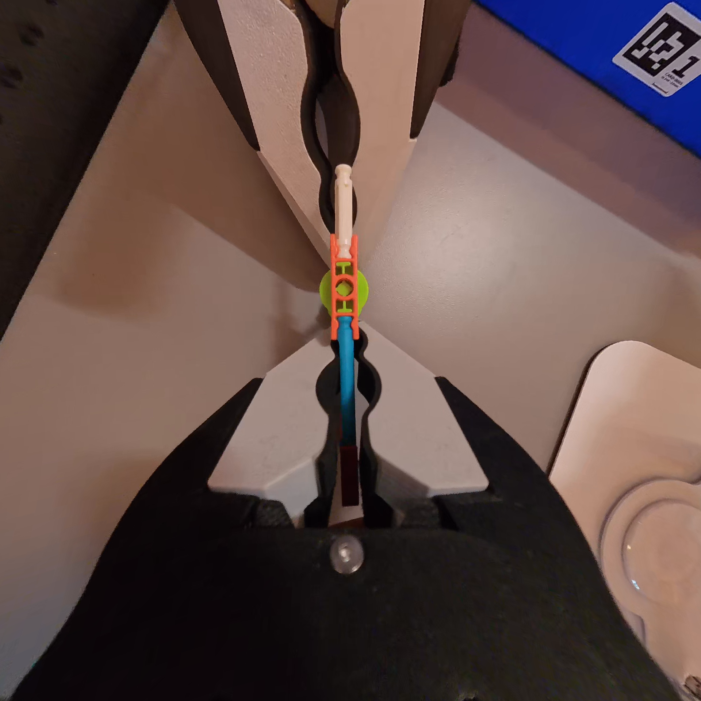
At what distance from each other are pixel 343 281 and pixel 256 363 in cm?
7.9

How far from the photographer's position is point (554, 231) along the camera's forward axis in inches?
7.16

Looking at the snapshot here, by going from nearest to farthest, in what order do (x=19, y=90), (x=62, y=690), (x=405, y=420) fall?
(x=62, y=690) → (x=405, y=420) → (x=19, y=90)

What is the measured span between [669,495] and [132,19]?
0.398 m

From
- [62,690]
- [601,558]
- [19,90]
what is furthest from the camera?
[601,558]

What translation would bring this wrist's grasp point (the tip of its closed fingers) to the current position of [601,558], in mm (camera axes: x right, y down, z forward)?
(151, 141, 25)

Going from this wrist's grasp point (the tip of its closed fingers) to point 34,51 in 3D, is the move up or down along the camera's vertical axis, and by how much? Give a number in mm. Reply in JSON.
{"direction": "up", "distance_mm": 118}

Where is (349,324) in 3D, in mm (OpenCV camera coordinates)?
(0, -10, 110)

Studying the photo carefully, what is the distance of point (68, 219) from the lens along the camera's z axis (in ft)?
0.498

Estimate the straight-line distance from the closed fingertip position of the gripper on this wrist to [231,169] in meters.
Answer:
0.107

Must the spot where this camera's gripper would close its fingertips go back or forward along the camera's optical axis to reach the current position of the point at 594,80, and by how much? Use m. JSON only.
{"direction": "forward", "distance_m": 0.029}

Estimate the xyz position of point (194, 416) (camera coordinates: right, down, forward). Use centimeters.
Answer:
(-8.5, 3.6, 15.9)

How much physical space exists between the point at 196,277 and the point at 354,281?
101mm

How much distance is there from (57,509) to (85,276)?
4.75 inches

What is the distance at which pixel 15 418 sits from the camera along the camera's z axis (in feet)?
0.489

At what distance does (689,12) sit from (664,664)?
35.4cm

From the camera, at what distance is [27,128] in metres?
0.133

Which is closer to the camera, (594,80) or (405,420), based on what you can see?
(405,420)

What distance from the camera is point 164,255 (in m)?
0.157

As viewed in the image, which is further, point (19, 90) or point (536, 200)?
point (536, 200)

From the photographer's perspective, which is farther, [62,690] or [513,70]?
[513,70]

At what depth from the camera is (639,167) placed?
7.39 inches

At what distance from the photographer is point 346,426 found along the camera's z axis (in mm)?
108

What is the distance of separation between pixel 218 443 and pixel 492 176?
0.203 m

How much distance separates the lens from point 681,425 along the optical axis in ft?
0.614

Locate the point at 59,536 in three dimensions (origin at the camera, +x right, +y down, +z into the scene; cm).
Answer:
(-14.9, 9.6, 15.1)

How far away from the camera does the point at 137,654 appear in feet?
0.129
